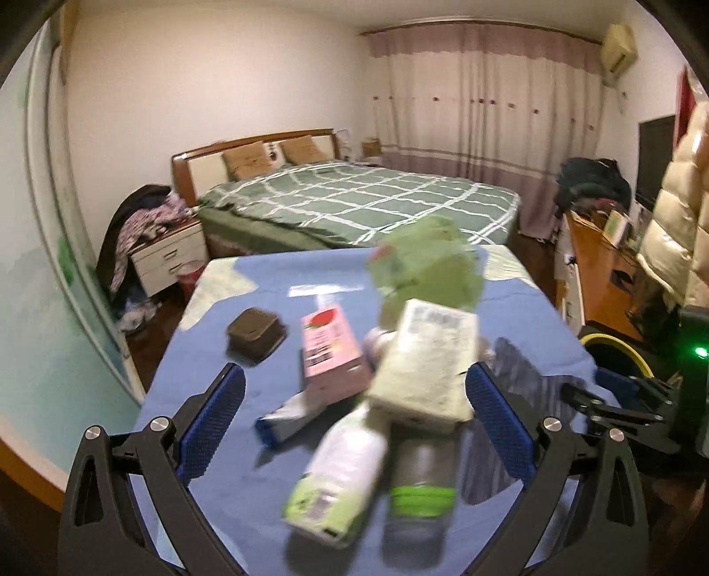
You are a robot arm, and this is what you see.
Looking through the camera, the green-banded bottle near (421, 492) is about 14.5 cm away.
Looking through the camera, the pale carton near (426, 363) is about 20.9 cm away.
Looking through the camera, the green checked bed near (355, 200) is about 158.2 cm away.
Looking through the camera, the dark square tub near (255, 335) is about 31.4 cm away.
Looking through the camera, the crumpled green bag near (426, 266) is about 29.6 cm away.
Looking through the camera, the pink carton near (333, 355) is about 24.2 cm away.
